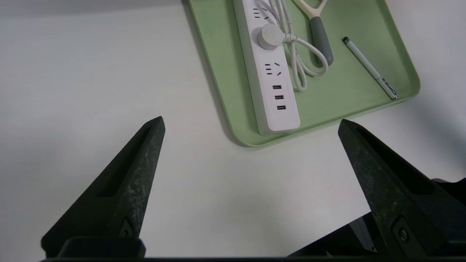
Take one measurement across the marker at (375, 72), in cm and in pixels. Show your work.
Actual size ≈ 13.9 cm
Endpoints: (345, 36), (396, 98)
Apparent size = √((396 - 345)² + (98 - 36)²) = 80 px
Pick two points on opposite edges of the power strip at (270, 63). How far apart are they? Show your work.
Actual size ≈ 5.5 cm
Endpoints: (246, 68), (286, 60)
Apparent size = √((286 - 246)² + (68 - 60)²) = 41 px
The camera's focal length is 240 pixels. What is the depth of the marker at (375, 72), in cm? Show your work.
Depth = focal length × actual size / apparent size = 240 × 13.9 / 80 = 41.7 cm
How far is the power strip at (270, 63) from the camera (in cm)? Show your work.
Depth = focal length × actual size / apparent size = 240 × 5.5 / 41 = 32.2 cm
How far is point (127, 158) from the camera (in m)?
0.09
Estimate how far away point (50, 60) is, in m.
0.26
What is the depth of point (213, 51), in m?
0.32
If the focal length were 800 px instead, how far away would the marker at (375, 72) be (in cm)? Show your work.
Depth = focal length × actual size / apparent size = 800 × 13.9 / 80 = 139.0 cm
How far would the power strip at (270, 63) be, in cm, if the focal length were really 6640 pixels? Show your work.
Depth = focal length × actual size / apparent size = 6640 × 5.5 / 41 = 890.7 cm
